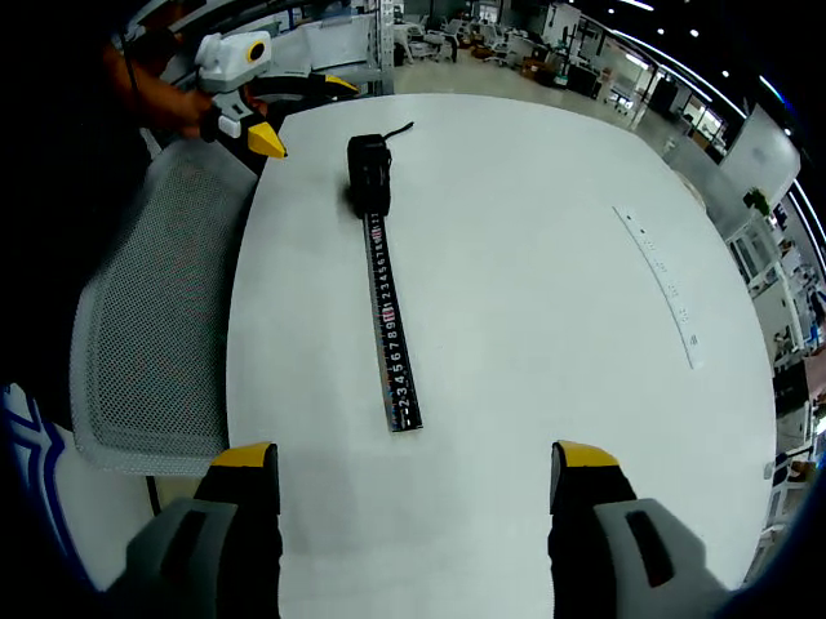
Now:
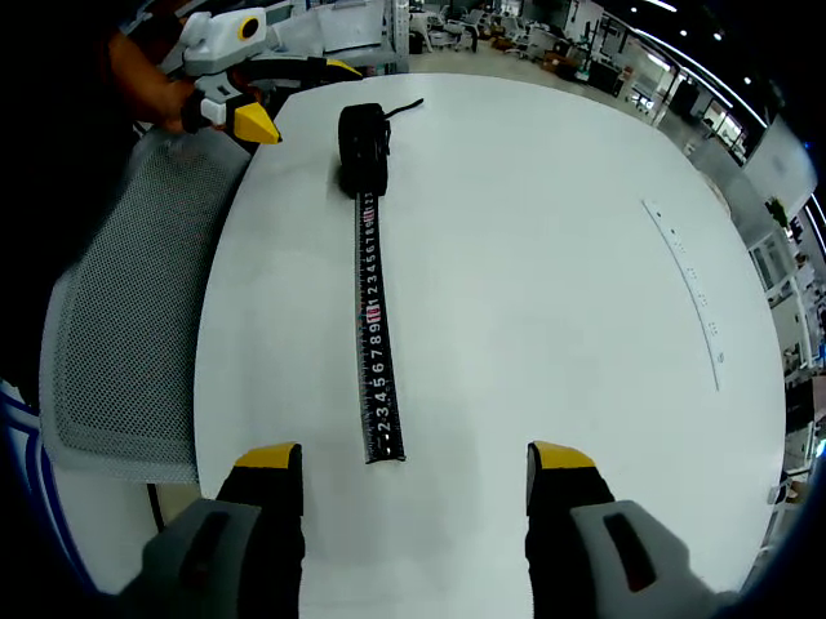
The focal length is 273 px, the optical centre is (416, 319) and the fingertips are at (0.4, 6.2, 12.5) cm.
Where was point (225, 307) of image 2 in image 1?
[250, 316]
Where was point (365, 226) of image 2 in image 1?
[375, 242]
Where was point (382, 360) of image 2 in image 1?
[399, 351]
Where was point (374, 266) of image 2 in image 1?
[386, 275]
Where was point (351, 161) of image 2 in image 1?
[361, 187]
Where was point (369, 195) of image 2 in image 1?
[375, 215]
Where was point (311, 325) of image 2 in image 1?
[335, 327]
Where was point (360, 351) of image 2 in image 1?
[380, 345]
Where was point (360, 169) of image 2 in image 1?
[367, 192]
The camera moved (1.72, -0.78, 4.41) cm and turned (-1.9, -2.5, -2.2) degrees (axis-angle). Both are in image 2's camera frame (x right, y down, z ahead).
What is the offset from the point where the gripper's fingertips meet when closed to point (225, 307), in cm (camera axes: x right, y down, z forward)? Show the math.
Same point in image 1: (250, 316)
Lens distortion: too large to triangulate
Depth ≈ 21.0 cm
Right of the camera ≈ -17.9 cm
Down from the camera ≈ -1.1 cm
From the fingertips = (right, down, depth) - fingertips = (-17.9, -1.1, 21.0) - (0.4, 6.2, 12.5) = (-18.3, -7.3, 8.5) cm
Would the fingertips close on that exact spot? no
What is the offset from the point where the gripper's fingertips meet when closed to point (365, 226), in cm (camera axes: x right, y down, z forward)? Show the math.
Same point in image 1: (375, 242)
Lens distortion: small
Without the rotation = (375, 242) rotated by (1.9, 2.5, 2.2) degrees = (390, 231)
Shift in x = 390 - 365 = 25 px
Pixels from centre = 390 - 416 = -26 px
Depth = (focal length * move right - pixels from centre * move ahead) / shift = (273 * 1.72 - (-26) * 4.41) / 25 = (469.56 - (-114.66)) / 25 = 584.22 / 25 = 23.4 cm
Right of the camera ≈ -4.6 cm
Down from the camera ≈ -8.4 cm
From the fingertips = (right, down, depth) - fingertips = (-4.6, -8.4, 23.4) - (0.4, 6.2, 12.5) = (-5.0, -14.6, 10.9) cm
Would the fingertips close on that exact spot? no
